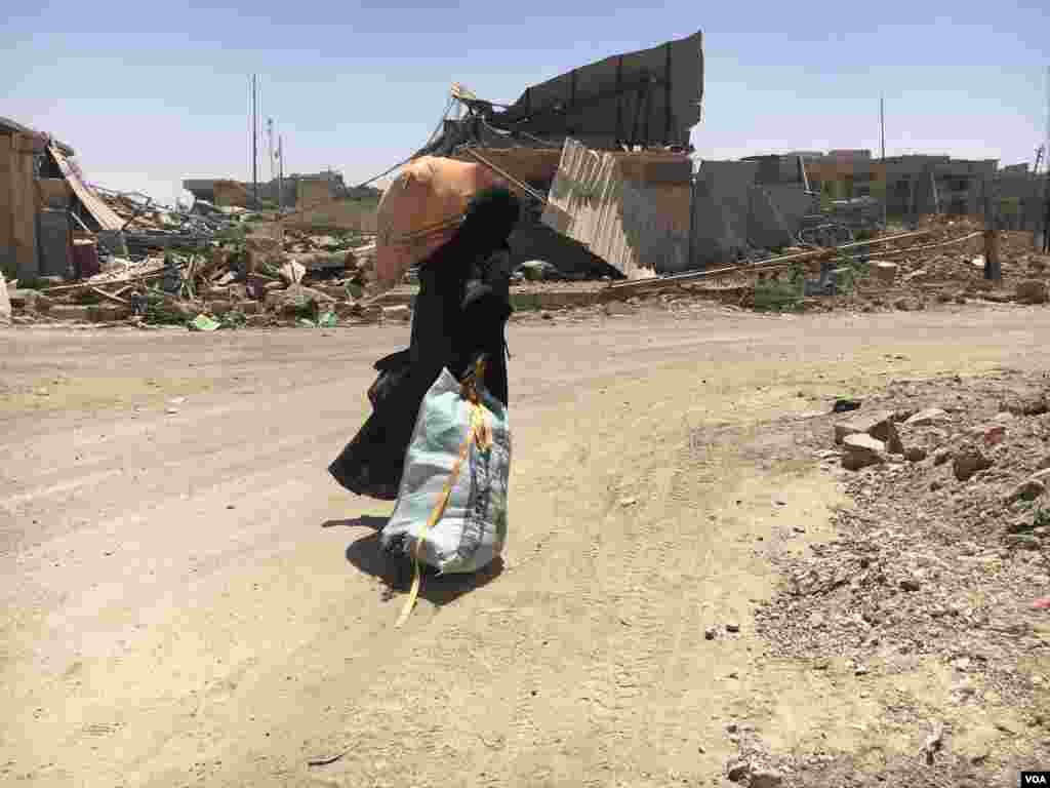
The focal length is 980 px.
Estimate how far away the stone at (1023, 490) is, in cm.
341.8
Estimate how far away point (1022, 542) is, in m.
3.182
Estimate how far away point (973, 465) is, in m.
3.908
